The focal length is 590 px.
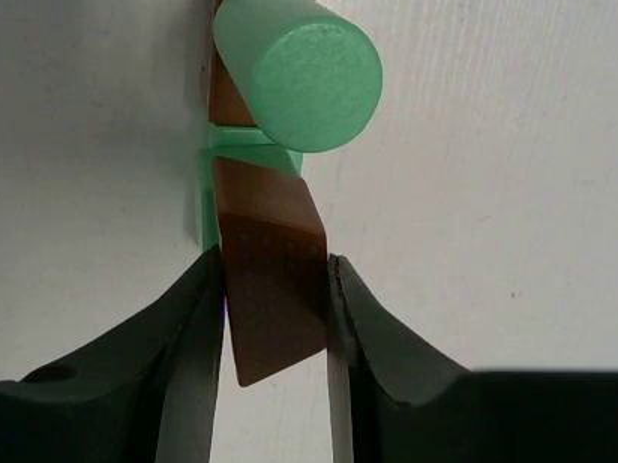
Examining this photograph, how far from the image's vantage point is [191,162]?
0.708 ft

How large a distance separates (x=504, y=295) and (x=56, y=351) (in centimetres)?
20.8

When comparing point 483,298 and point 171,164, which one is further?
point 483,298

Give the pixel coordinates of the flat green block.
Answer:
(206, 156)

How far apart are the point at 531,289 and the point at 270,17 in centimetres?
22.2

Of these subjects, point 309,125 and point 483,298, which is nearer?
point 309,125

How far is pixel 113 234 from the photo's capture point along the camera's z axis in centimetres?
22.2

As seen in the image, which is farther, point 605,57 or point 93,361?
point 605,57

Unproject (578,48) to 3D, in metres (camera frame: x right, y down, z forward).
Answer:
(0.109, -0.074, 0.234)

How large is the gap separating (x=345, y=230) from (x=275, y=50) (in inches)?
5.54

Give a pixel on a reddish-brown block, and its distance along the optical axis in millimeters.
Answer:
[270, 274], 136 millimeters

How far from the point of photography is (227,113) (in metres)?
0.177

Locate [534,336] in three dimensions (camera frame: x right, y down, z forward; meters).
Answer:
(0.119, 0.055, 0.314)

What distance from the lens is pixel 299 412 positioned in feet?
0.975

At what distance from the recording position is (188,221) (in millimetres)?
228

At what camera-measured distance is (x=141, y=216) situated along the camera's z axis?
0.222m

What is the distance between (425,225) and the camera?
0.849 feet

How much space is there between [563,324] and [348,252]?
5.45 inches

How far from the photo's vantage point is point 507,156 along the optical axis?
0.824ft

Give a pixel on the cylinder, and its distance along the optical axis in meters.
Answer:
[297, 62], 0.116 meters
